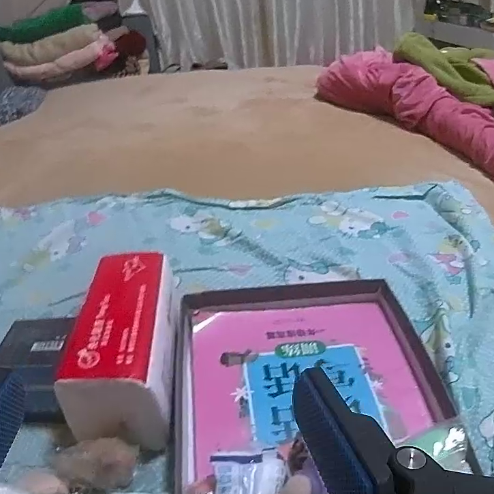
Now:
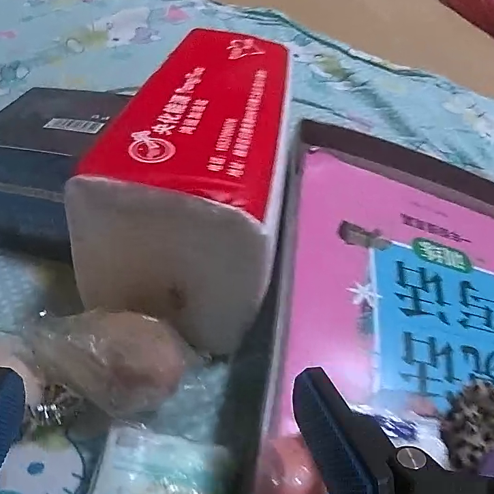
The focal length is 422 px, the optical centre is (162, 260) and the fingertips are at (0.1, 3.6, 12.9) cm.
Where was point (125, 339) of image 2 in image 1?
[102, 451]
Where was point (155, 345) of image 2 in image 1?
[116, 449]
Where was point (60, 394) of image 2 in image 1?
[78, 490]
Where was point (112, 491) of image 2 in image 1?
out of view
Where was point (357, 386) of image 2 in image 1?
[241, 447]
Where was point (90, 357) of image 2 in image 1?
[86, 461]
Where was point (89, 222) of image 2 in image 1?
[68, 400]
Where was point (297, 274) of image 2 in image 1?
[196, 395]
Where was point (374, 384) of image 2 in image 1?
[253, 443]
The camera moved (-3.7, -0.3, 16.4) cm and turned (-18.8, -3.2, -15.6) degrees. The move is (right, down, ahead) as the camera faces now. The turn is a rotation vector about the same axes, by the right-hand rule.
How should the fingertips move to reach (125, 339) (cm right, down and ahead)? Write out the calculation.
Same point in image 1: (102, 451)
Lens distortion: too large to triangulate
Depth by eye ≈ 14.9 cm
Right of the camera = (x - centre x) × depth / focal length = (125 - 162) × 14.9 / 422 = -1.3 cm
Down from the camera = (y - centre y) × depth / focal length = (339 - 260) × 14.9 / 422 = 2.8 cm
Offset = (right, down, depth) - fingertips = (-1.3, 2.8, 14.9) - (0.1, 3.6, 12.9) = (-1.4, -0.8, 2.0) cm
If I closed now, would that point be between the fingertips? no
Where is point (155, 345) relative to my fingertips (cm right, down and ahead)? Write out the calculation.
Same point in image 1: (116, 449)
Lens distortion: too large to triangulate
Depth by eye ≈ 14.9 cm
Right of the camera = (x - centre x) × depth / focal length = (155 - 162) × 14.9 / 422 = -0.2 cm
Down from the camera = (y - centre y) × depth / focal length = (345 - 260) × 14.9 / 422 = 3.0 cm
Offset = (right, down, depth) - fingertips = (-0.2, 3.0, 14.9) - (0.1, 3.6, 12.9) = (-0.3, -0.6, 2.0) cm
If I closed now, would that point be between the fingertips? no
